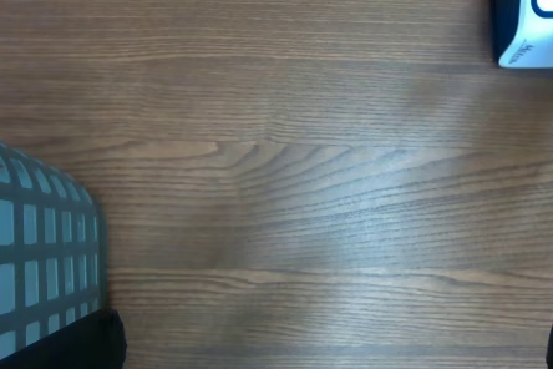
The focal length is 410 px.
**Question:** How far must I push the gripper forward so the fingertips line up with the grey basket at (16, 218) (millimetres)? Tell me briefly.
**Answer:** 128 mm in the pointing direction.

**Question:** Which way, and how far, should the hand shift sideways to be centered on the grey basket (millimetres)? Tell me briefly.
**Answer:** 180 mm left, roughly.

